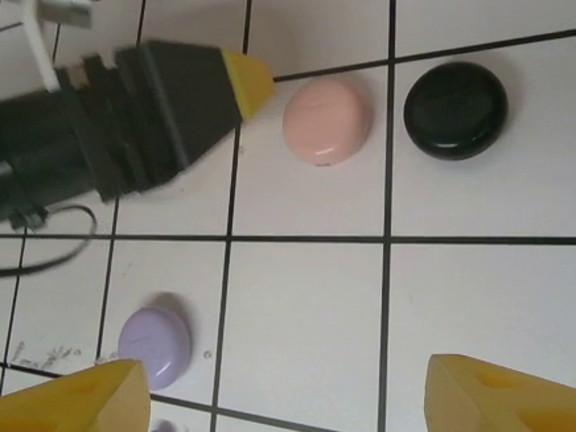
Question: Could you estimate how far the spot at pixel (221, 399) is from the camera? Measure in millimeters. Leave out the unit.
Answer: 305

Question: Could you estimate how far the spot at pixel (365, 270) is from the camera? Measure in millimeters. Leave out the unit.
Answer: 277

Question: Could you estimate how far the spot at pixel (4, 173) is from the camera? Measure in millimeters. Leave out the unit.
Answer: 214

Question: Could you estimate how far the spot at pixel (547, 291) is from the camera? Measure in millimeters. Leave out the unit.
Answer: 236

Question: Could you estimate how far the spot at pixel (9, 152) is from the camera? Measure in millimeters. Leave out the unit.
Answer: 212

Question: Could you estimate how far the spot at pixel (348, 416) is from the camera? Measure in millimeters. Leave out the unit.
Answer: 269

